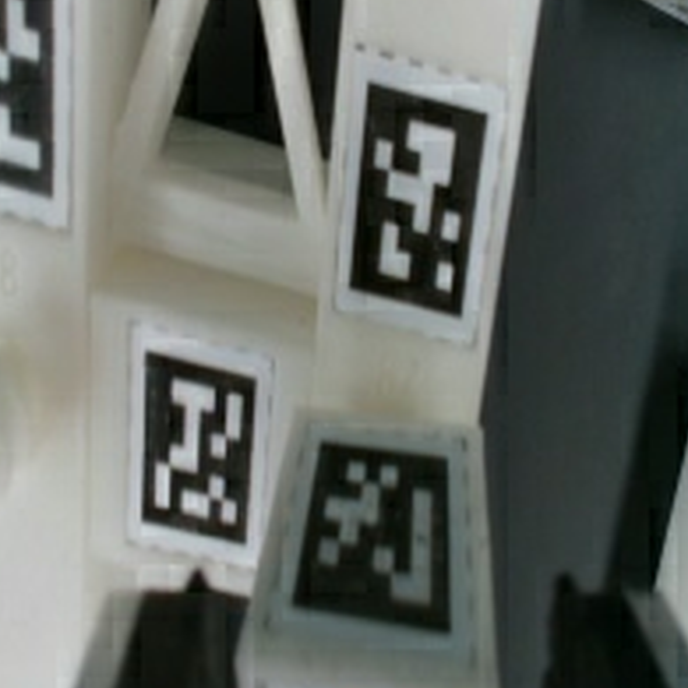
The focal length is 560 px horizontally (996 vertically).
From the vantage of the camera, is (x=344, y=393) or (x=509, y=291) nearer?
(x=344, y=393)

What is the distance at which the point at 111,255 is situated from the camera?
12.3cm

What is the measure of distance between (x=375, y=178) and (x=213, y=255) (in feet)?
0.131

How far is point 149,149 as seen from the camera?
12.3 cm

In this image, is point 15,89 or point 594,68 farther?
point 594,68

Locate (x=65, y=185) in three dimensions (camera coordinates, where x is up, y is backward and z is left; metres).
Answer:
(0.018, -0.110, 0.055)

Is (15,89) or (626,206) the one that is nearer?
(15,89)

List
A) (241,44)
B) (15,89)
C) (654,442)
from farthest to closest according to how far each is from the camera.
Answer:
(654,442) → (241,44) → (15,89)

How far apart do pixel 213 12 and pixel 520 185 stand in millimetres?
109

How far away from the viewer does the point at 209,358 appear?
0.118 meters

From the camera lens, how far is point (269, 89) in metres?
0.188

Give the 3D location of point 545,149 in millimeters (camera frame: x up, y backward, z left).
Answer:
(38, -191, -69)

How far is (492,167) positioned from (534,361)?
109mm

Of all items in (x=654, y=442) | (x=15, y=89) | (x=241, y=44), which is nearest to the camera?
(x=15, y=89)

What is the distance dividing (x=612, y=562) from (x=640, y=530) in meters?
0.013

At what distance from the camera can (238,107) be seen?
0.190 metres

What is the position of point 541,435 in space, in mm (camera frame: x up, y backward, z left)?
(-20, -213, -75)

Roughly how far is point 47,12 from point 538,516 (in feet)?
0.625

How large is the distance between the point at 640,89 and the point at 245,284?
14.2 cm

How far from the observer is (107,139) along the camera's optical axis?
117mm

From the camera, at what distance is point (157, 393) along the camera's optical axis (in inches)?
4.69

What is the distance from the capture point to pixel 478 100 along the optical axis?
0.107m

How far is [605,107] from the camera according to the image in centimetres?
18.8
